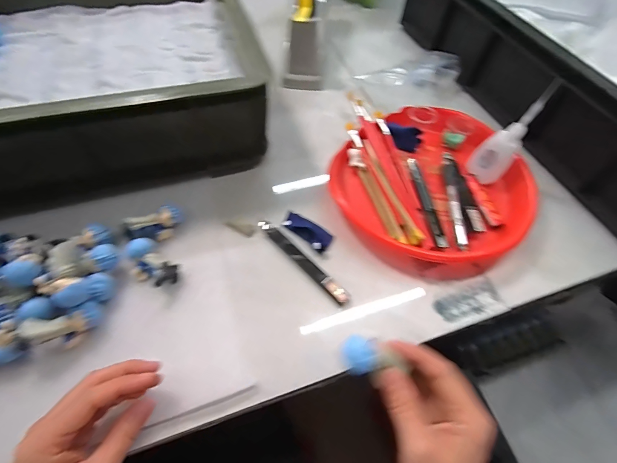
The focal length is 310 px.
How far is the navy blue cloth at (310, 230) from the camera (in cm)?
37.3
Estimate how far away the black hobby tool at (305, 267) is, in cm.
35.5
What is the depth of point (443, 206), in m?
0.382
